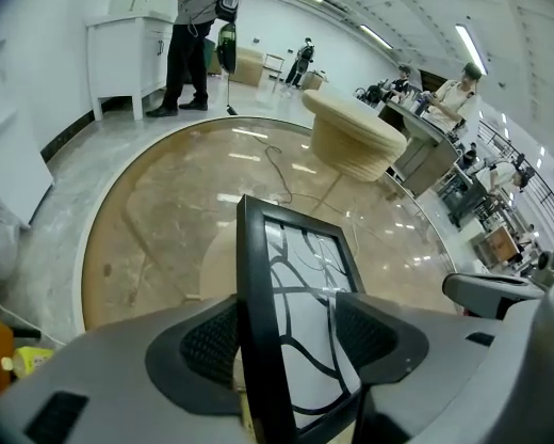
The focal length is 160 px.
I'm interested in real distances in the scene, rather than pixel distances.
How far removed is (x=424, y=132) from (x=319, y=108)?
153.9 cm

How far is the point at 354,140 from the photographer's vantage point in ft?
0.708

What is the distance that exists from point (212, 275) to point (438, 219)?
284.9 cm

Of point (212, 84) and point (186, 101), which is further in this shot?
point (212, 84)

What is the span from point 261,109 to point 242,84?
1376 mm

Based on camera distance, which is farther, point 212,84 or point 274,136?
point 212,84

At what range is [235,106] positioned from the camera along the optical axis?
5.053 feet

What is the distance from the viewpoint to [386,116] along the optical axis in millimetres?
1296

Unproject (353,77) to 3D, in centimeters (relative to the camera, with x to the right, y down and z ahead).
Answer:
(244.2, -479.8, 382.4)

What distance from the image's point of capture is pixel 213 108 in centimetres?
134.1

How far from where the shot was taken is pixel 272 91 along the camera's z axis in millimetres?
2637

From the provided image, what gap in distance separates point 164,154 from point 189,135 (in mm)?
52

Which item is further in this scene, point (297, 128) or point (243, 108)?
point (243, 108)

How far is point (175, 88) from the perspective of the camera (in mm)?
926

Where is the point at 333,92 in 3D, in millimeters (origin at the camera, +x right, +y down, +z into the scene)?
(1007, -2374, 2324)

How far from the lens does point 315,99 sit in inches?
8.37

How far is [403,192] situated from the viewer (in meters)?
0.366

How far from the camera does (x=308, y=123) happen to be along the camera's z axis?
1.930 m

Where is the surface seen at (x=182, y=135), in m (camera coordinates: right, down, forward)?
(-0.152, -0.136, 0.218)

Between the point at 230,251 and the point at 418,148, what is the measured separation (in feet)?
6.544

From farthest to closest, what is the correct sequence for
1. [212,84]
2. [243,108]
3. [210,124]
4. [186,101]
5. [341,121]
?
[212,84], [243,108], [186,101], [210,124], [341,121]

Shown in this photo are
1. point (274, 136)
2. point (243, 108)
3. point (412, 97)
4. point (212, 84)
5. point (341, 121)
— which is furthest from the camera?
point (212, 84)

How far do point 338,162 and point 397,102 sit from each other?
1.793m
